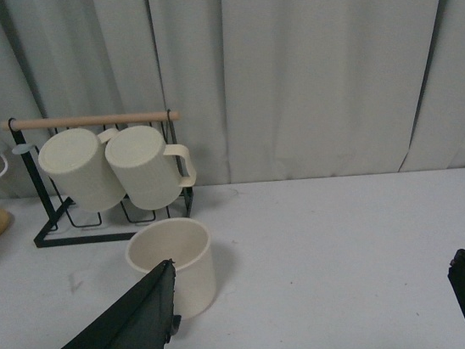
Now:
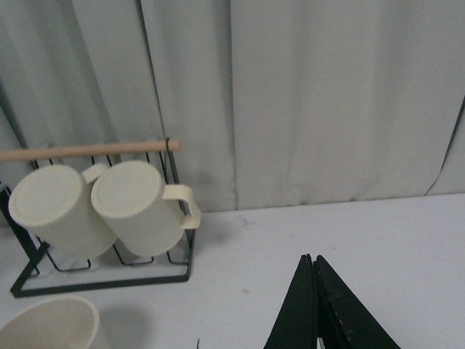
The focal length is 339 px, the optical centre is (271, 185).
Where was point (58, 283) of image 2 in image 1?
[74, 235]
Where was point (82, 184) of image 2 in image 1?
[98, 143]
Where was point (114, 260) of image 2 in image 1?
[122, 219]
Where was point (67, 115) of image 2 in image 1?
[85, 93]
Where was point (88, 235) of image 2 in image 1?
[101, 187]
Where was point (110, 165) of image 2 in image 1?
[120, 130]
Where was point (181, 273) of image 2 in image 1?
hidden
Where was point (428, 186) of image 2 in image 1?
[400, 163]
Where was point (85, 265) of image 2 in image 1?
[97, 222]
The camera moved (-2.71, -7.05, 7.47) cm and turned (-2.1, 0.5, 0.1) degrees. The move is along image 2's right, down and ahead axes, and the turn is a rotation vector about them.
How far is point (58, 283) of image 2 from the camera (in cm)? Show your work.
In image 1: (74, 235)
Lens distortion: small
Corrected for the turn = (74, 235) rotated by (2.1, -0.5, -0.1) degrees = (71, 223)
Parallax in y = 223 - 283 = -60 px
Pixels from centre = 223 - 185 = 38 px
Depth = (focal length × move down - pixels from centre × move ahead) / parallax = (339 × (-7.05) - 38 × 7.47) / (-60) = (-2389.95 - 283.86) / (-60) = -2673.81 / (-60) = 44.6 cm
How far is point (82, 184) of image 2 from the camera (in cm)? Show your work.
In image 1: (98, 143)
Lens distortion: small
Corrected for the turn = (98, 143) rotated by (2.1, -0.5, -0.1) degrees = (93, 130)
Parallax in y = 130 - 184 = -54 px
Pixels from centre = 130 - 185 = -55 px
Depth = (focal length × move down - pixels from centre × move ahead) / parallax = (339 × (-7.05) - (-55) × 7.47) / (-54) = (-2389.95 - (-410.85)) / (-54) = -1979.1 / (-54) = 36.6 cm
